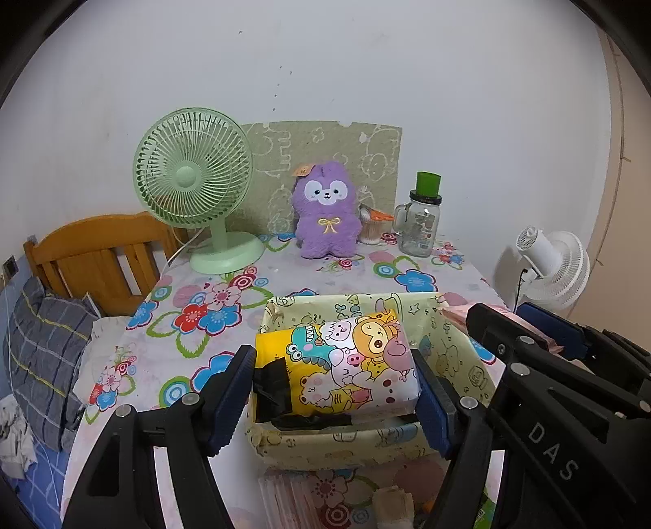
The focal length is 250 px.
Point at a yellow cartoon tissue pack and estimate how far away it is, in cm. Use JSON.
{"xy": [349, 370], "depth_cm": 10.2}
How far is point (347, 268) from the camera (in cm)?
49.5
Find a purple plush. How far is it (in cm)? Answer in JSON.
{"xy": [328, 226], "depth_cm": 49.4}
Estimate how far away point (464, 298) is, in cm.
41.4
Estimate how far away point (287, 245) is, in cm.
57.4
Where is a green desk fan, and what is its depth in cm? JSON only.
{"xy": [193, 166], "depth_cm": 31.1}
